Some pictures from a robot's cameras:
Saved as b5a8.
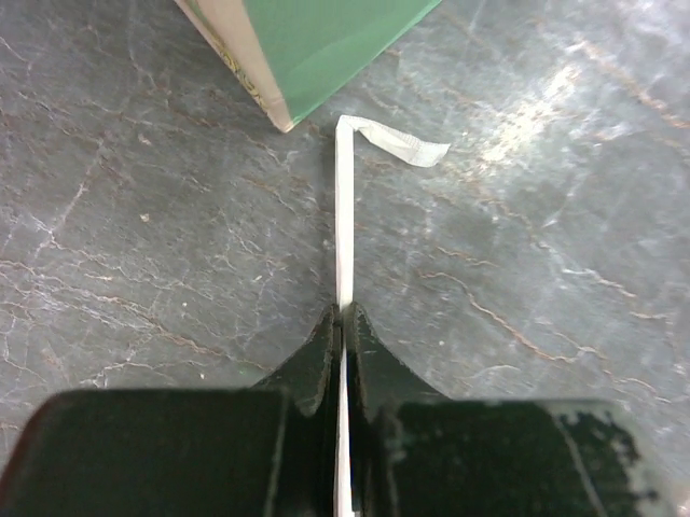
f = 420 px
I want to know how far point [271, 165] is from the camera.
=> From where the picture was taken, point [271, 165] is about 145 millimetres away.
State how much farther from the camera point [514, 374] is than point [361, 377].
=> The depth of point [514, 374] minus the depth of point [361, 377] comes out to 80 millimetres.
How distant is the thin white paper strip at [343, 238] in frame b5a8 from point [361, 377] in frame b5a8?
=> Taking depth into account, point [361, 377] in frame b5a8 and the thin white paper strip at [343, 238] in frame b5a8 are 71 millimetres apart.
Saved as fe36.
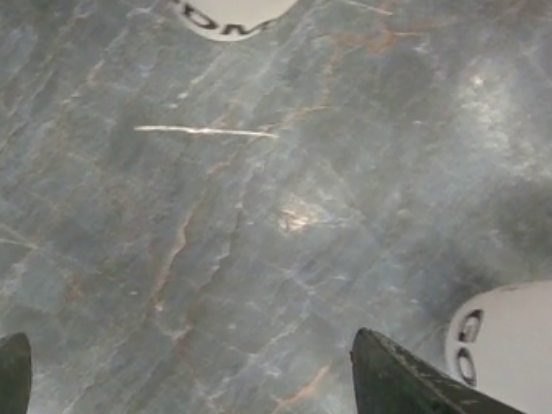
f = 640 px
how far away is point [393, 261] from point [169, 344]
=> Point [169, 344] and point [393, 261] sit about 122 millimetres from each other.
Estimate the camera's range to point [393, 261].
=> The distance from the camera to point [393, 261] is 337 millimetres.
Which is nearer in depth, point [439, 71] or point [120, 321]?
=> Of point [120, 321] and point [439, 71], the one nearer the lens is point [120, 321].
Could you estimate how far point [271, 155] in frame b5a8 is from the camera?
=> The range from the camera to point [271, 155] in frame b5a8 is 144 millimetres.
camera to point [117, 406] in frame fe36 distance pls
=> Measured from the camera, point [117, 406] in frame fe36 is 294 millimetres away.
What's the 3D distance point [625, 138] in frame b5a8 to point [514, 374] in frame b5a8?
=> Taking depth into account, point [625, 138] in frame b5a8 and point [514, 374] in frame b5a8 are 95 millimetres apart.
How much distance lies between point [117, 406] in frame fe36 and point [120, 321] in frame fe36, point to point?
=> Between point [117, 406] in frame fe36 and point [120, 321] in frame fe36, the distance is 41 millimetres.
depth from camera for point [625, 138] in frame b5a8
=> The camera is separated from point [625, 138] in frame b5a8 by 146 millimetres.
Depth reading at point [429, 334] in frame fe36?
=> The distance from the camera to point [429, 334] in frame fe36 comes out to 338 millimetres.
